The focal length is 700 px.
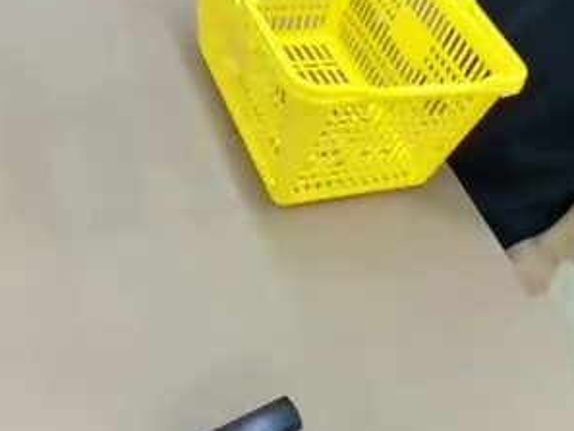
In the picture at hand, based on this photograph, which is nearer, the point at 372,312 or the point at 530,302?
the point at 372,312

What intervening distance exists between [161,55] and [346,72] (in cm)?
23.6

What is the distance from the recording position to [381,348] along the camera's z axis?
2.103 ft

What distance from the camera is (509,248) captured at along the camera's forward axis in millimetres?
955

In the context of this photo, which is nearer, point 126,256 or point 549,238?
point 126,256

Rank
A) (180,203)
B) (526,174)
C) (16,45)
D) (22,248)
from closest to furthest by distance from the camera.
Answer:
(22,248) → (180,203) → (16,45) → (526,174)

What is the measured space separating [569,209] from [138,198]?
56.2 centimetres

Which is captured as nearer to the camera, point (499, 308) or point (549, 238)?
point (499, 308)

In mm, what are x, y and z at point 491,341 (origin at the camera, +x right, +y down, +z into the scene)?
(206, 123, 673)

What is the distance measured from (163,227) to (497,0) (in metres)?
0.530

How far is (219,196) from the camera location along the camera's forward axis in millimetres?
717

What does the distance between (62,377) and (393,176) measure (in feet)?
1.296

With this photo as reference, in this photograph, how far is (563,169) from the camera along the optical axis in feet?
2.816

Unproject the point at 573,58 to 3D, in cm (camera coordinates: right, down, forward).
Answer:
(33.9, -19.0, 77.5)

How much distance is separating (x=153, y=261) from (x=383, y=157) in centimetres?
24.7

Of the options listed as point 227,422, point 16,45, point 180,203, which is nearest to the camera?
point 227,422

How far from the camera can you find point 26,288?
60.0cm

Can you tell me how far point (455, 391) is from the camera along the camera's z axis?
0.627 meters

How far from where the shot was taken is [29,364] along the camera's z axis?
554 mm

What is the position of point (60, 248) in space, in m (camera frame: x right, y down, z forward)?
(-0.213, 0.029, 0.636)

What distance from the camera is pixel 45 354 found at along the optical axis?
564 millimetres

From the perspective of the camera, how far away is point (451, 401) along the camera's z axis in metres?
0.620

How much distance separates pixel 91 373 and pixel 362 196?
35.1cm
